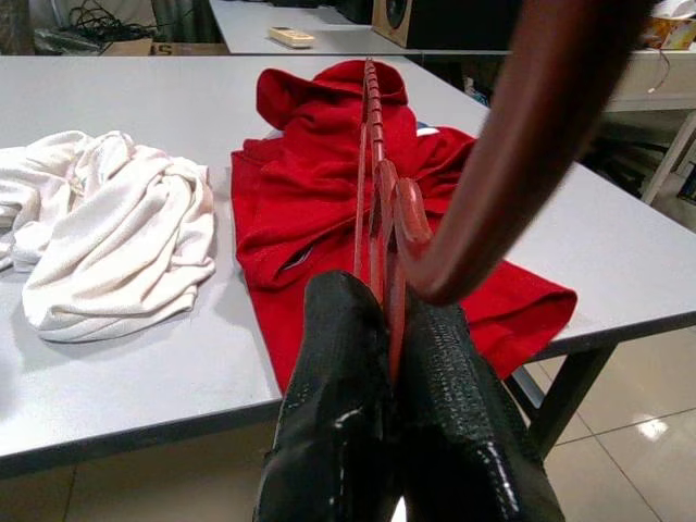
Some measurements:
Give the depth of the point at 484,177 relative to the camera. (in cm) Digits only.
4.3

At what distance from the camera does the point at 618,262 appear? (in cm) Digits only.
33.8

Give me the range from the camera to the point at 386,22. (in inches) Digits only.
38.0

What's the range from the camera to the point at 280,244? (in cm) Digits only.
28.3

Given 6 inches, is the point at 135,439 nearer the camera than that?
no

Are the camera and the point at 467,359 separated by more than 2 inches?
yes

